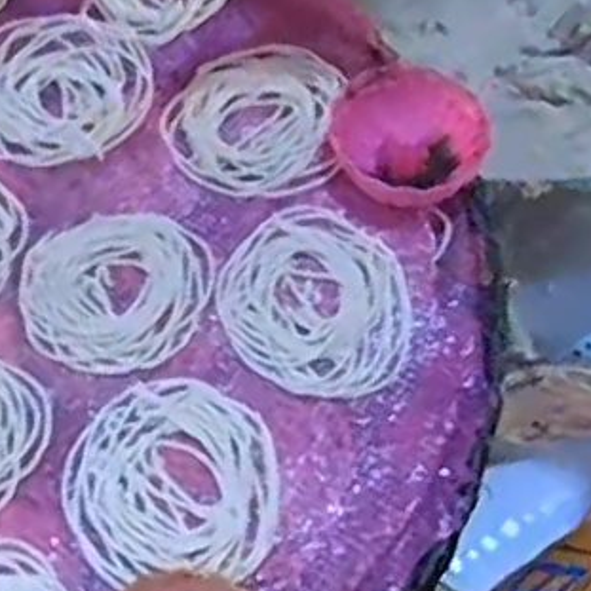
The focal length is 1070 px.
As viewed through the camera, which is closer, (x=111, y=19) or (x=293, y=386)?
(x=293, y=386)

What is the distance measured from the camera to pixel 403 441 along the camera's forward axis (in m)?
0.379

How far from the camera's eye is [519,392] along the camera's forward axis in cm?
64.3

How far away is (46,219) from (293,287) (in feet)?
0.329

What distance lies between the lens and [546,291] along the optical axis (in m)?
0.746

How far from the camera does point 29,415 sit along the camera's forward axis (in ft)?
1.248

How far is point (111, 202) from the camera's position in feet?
1.377

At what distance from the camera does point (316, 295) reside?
40.1cm

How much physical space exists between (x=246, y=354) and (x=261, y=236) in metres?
0.050

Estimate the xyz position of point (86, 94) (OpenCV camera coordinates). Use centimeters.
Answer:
(-8.7, -8.4, 44.2)

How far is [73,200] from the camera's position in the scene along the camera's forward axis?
1.378 feet

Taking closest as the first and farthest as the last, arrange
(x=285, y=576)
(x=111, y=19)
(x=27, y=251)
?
(x=285, y=576) → (x=27, y=251) → (x=111, y=19)

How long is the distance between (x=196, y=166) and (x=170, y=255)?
4.2cm

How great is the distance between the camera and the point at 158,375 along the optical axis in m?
0.388

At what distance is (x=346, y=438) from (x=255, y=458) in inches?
1.31

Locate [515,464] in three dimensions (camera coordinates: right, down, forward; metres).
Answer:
(0.141, 0.108, 0.692)

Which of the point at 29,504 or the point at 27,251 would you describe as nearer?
the point at 29,504

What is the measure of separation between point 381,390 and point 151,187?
12.2cm

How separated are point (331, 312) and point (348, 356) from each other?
0.060 ft

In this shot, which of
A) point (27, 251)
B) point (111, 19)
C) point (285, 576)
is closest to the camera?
point (285, 576)

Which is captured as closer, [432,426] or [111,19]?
[432,426]

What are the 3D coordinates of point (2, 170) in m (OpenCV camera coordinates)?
(-0.117, -0.050, 0.426)

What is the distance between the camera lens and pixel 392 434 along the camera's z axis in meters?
0.380
